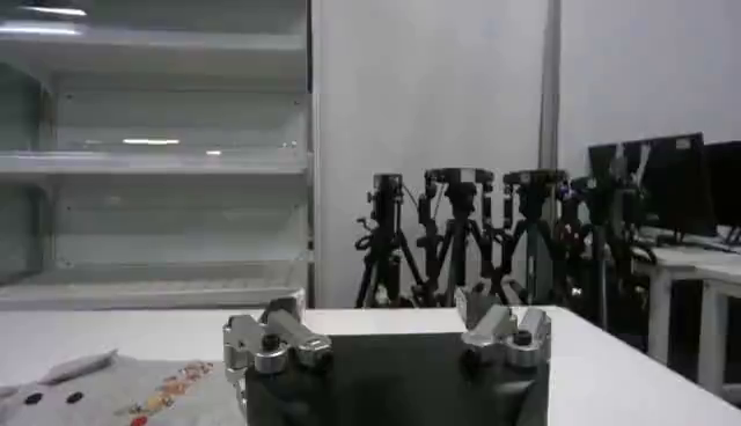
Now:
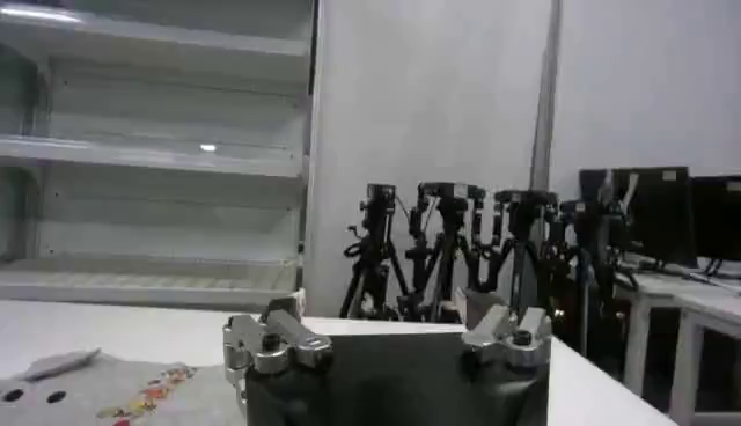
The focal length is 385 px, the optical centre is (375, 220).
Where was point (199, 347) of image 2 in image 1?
[214, 345]
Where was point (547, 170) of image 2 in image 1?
[555, 148]
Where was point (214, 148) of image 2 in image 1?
[220, 152]
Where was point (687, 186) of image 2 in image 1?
[701, 154]
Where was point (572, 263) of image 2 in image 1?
[587, 241]
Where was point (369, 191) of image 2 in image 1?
[376, 182]
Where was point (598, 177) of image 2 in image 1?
[608, 152]
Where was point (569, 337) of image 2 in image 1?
[588, 314]
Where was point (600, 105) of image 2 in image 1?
[606, 79]
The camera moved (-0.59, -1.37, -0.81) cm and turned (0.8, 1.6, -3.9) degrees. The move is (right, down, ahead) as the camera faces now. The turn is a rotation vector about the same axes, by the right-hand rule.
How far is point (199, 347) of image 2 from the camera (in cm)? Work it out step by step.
Match in image 1: (214, 345)
Lens distortion: small
Corrected for the turn = (214, 345) rotated by (-0.8, -1.6, 3.9) degrees = (192, 341)
Shift in x = 192 - 199 = -7 px, too small to triangulate
Depth by eye ≈ 55.2 cm
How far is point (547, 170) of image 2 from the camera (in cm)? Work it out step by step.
Match in image 1: (555, 148)
Lens distortion: small
Corrected for the turn = (555, 148) rotated by (-0.8, -1.6, 3.9) degrees = (546, 166)
Shift in y = 166 - 170 = -4 px, too small to triangulate
Depth by eye ≈ 182.4 cm
